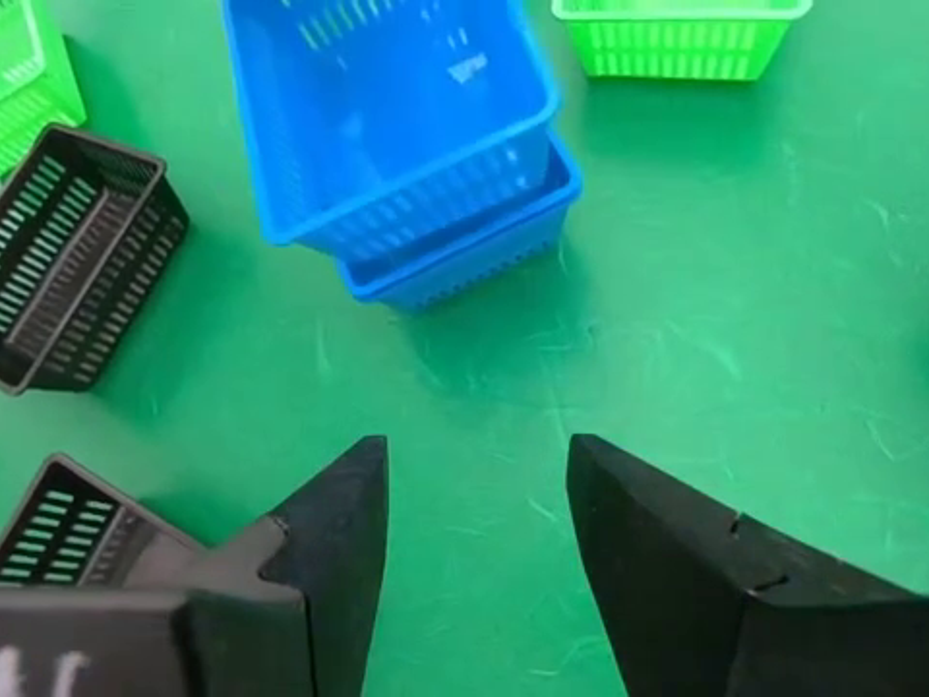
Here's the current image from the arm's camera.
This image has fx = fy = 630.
How far ahead, along the approach direction, is the blue basket near (399, 97) from the gripper fingers, in meters?
Answer: 0.26 m.
Is the green basket near (678, 39) on the gripper's right or left side?
Answer: Right.
Please state the horizontal and vertical adjustment that aligns the gripper's axis with the blue basket near (399, 97). Report lengths in meters.
Answer: 0.02 m to the left, then 0.07 m up.
In this image, how far are the gripper's fingertips from the black basket near (33, 303), in meters?
Answer: 0.41 m.
Advance the TCP 0.3 m along its approach direction: would it remain short of the green basket near (678, 39)?
Answer: No.
